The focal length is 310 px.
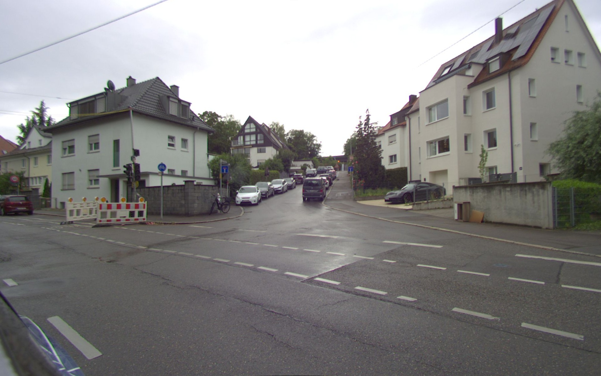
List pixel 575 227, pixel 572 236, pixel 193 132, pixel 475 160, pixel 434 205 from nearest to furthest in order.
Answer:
1. pixel 572 236
2. pixel 575 227
3. pixel 434 205
4. pixel 475 160
5. pixel 193 132

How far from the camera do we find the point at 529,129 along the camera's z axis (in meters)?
21.4

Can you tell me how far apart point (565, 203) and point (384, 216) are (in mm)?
6942

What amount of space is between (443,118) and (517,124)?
5.86 metres

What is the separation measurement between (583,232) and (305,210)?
14.2m

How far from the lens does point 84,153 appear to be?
27423 mm

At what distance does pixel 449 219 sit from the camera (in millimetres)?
14136

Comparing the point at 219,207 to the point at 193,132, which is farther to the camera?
the point at 193,132

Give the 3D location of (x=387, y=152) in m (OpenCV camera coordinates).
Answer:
(13.74, -4.95, 46.52)

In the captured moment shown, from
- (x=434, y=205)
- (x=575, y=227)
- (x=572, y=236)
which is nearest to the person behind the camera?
(x=572, y=236)

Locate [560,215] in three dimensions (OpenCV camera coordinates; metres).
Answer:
(8.55, 0.90, 10.10)

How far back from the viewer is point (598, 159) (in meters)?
11.8

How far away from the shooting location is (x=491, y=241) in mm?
8200

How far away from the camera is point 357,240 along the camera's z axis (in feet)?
29.7

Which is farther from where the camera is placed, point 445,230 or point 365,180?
point 365,180

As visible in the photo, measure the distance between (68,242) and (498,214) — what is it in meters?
15.2

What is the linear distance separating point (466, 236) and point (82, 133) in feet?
101

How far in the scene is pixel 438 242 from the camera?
8080 millimetres

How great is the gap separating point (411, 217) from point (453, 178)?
1292 cm

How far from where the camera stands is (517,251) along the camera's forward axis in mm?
6847

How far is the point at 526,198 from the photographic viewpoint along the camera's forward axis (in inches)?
429

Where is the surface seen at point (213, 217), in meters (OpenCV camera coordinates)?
(-4.43, 1.62, 16.80)

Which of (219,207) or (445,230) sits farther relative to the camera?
(219,207)
